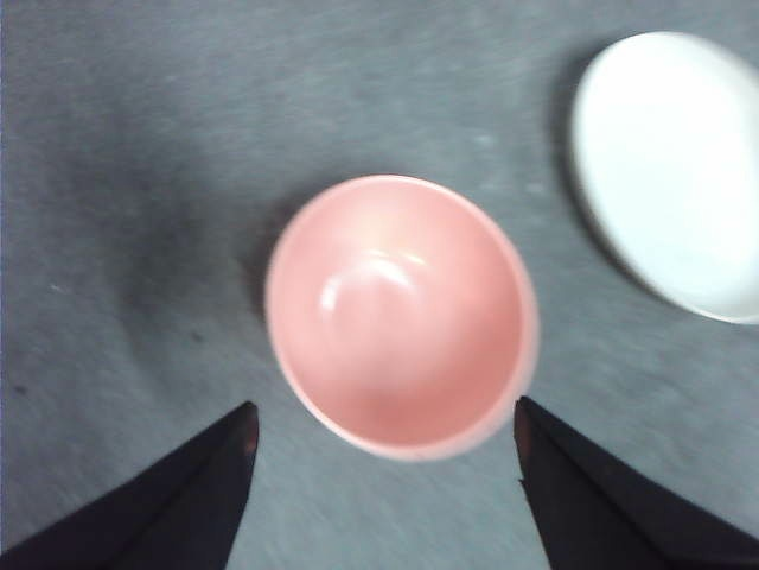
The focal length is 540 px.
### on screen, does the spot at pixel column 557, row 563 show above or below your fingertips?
below

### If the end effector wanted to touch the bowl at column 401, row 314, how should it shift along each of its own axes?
0.6 cm right, 4.3 cm down, 15.7 cm forward

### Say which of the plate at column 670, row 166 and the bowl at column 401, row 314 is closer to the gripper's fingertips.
the bowl

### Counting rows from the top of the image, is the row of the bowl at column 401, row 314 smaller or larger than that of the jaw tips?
smaller

